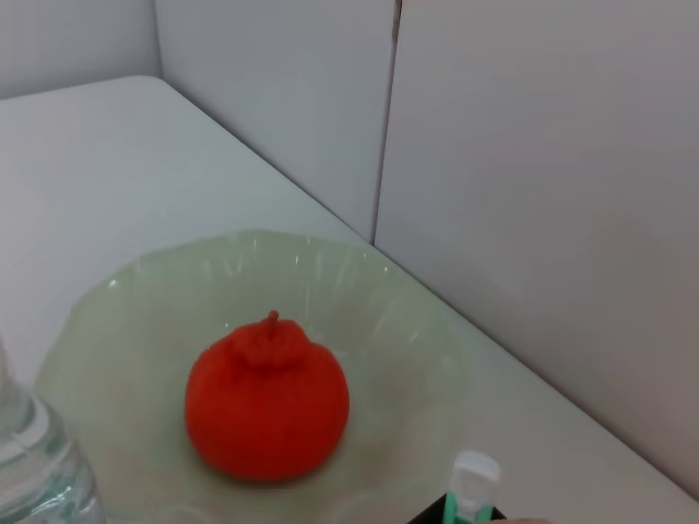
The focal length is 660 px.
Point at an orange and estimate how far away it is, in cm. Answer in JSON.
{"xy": [268, 395], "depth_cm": 32.8}
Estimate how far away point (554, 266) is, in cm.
38.6
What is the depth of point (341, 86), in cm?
49.0
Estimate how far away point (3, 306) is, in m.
0.436
